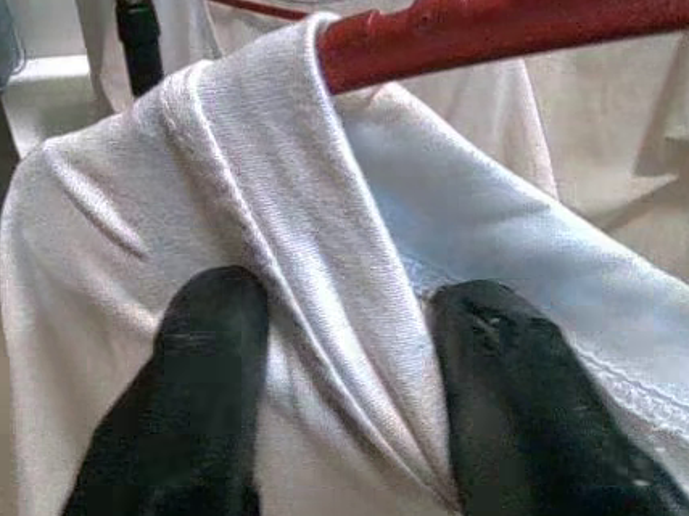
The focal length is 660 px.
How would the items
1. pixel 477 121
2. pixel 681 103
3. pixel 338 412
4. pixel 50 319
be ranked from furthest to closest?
pixel 681 103
pixel 477 121
pixel 50 319
pixel 338 412

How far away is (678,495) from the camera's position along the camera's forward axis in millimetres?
64

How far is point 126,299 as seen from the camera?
11.2cm

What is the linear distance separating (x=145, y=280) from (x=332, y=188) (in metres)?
0.04

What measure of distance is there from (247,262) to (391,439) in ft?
0.10

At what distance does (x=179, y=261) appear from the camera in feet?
0.34

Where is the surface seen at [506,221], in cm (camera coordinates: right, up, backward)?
(2.4, 0.6, -10.1)

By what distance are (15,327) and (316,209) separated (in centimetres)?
7.8

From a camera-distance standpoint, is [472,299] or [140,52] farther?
[140,52]

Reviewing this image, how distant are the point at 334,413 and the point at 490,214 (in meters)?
0.04

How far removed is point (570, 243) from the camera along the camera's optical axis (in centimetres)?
9.9

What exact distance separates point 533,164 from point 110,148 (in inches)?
15.42

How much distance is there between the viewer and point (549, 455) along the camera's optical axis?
0.07 meters

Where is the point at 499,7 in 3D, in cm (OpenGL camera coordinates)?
(1.8, 2.8, -7.5)

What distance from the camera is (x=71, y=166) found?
0.369 feet

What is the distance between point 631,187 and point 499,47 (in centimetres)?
59.8

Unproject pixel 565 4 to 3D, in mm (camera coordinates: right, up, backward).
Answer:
(24, 28, -73)

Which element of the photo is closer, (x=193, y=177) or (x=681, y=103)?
(x=193, y=177)

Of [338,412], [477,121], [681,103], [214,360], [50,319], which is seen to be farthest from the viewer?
[681,103]

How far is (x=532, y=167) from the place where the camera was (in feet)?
1.50

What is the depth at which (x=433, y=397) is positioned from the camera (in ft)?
0.29

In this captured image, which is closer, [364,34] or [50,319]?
[364,34]

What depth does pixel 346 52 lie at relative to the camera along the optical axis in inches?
3.34
